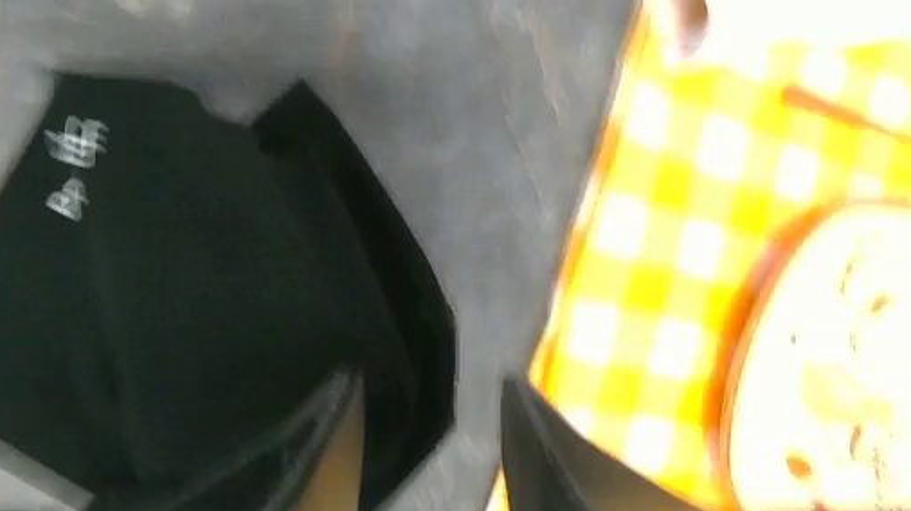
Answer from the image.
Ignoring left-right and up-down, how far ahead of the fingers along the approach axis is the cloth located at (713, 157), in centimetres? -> That'd be 18.6 cm.
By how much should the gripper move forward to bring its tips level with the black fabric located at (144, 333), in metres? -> Estimated 0.073 m.
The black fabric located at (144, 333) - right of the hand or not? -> no
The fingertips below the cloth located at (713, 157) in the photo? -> Yes.
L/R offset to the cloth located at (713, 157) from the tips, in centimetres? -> Close to 13.5 cm to the right.
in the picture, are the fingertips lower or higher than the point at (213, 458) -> In the picture, the fingertips appear higher than the point at (213, 458).
